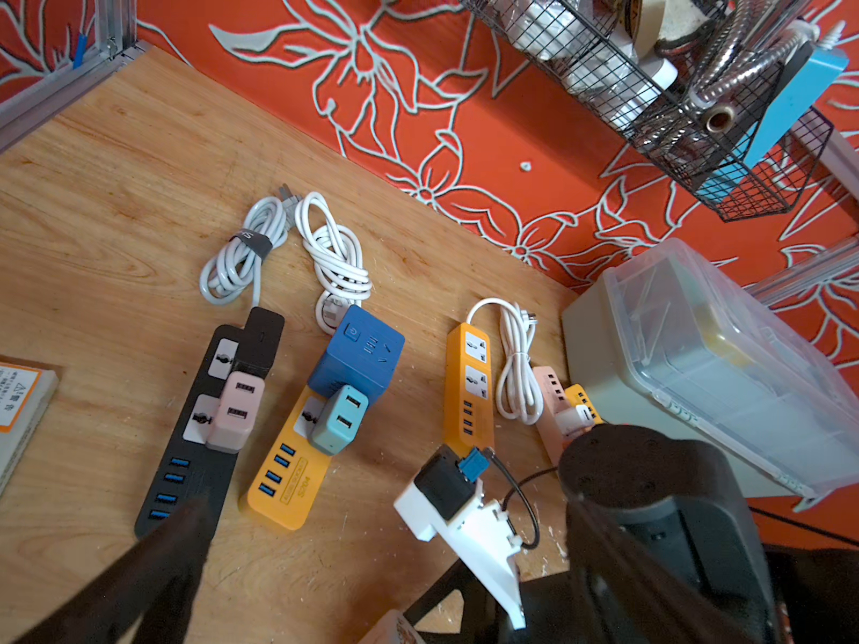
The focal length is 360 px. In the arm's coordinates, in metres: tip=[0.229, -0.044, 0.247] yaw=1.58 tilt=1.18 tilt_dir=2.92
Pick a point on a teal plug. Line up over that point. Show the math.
Teal plug: pixel (343, 412)
Going straight down, the gripper lands at: (224, 572)
Offset right in the image ≈ 0.052 m
Offset up in the image ≈ 0.095 m
Image right, in the arm's axes = (cos(yaw), sin(yaw)) = (cos(1.58), sin(1.58)) = (-0.009, 1.000)
Image up, in the arm's axes = (-sin(yaw), cos(yaw)) = (-1.000, -0.009)
Move = offset right * image right + offset up * image up = 0.052 * (-0.009, 1.000) + 0.095 * (-1.000, -0.009) = (-0.095, 0.051) m
Goal = tip + move = (0.229, -0.044) + (-0.095, 0.051) = (0.134, 0.007) m
Distance to move = sqrt((-0.095)^2 + 0.051^2) = 0.108 m
Lined up to begin with (within 0.02 m)? 0.108 >= 0.02, so no
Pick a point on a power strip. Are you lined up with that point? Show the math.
Power strip: pixel (468, 425)
Going straight down, the gripper lands at: (224, 572)
Offset right in the image ≈ 0.219 m
Offset up in the image ≈ 0.130 m
Image right, in the arm's axes = (cos(yaw), sin(yaw)) = (cos(1.58), sin(1.58)) = (-0.009, 1.000)
Image up, in the arm's axes = (-sin(yaw), cos(yaw)) = (-1.000, -0.009)
Move = offset right * image right + offset up * image up = 0.219 * (-0.009, 1.000) + 0.130 * (-1.000, -0.009) = (-0.132, 0.218) m
Goal = tip + move = (0.229, -0.044) + (-0.132, 0.218) = (0.097, 0.174) m
Distance to move = sqrt((-0.132)^2 + 0.218^2) = 0.255 m
Lined up (within 0.02 m)? 0.255 >= 0.02, so no
